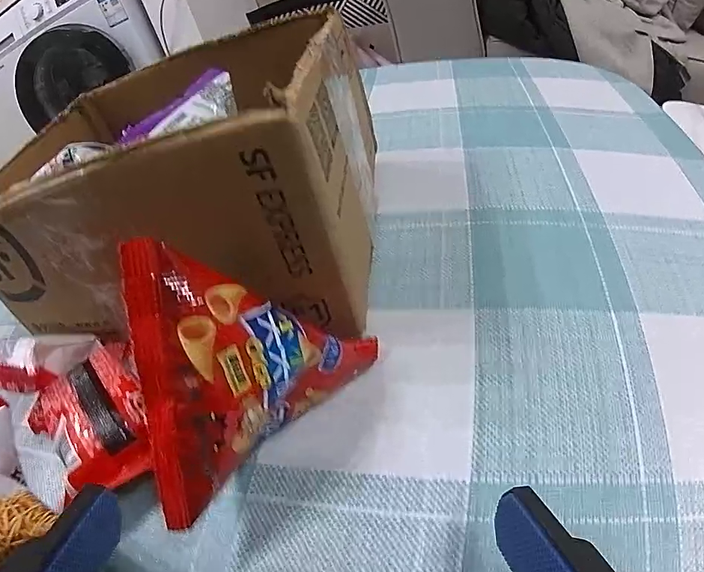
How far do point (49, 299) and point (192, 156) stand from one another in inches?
5.73

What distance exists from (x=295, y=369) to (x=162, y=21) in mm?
1704

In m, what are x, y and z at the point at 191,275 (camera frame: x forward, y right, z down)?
(0.141, -0.051, -0.004)

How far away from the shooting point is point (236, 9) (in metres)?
1.752

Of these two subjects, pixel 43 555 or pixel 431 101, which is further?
pixel 431 101

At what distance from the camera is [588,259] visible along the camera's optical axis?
0.731ft

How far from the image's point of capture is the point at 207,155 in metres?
0.148

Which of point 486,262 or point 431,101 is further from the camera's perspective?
point 431,101

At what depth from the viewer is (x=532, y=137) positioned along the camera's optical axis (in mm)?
329

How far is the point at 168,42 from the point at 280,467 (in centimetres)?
172.7

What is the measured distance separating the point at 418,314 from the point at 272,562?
0.419 ft

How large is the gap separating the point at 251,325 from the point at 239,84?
0.706 feet

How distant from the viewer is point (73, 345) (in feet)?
0.700

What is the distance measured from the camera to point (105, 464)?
0.529 ft

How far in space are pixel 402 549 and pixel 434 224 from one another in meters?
0.181

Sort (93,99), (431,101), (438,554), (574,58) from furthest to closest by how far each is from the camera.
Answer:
(574,58) > (431,101) > (93,99) > (438,554)

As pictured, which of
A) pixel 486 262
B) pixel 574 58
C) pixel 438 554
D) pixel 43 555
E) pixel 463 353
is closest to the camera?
pixel 43 555

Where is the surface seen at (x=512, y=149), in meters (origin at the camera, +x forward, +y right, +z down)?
(0.317, 0.119, -0.104)

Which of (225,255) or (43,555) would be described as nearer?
(43,555)

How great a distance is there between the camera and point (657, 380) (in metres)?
0.164

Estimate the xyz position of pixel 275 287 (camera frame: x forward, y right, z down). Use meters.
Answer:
(0.190, -0.032, 0.000)

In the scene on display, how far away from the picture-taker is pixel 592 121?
34.0 centimetres

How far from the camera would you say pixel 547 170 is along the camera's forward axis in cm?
29.1
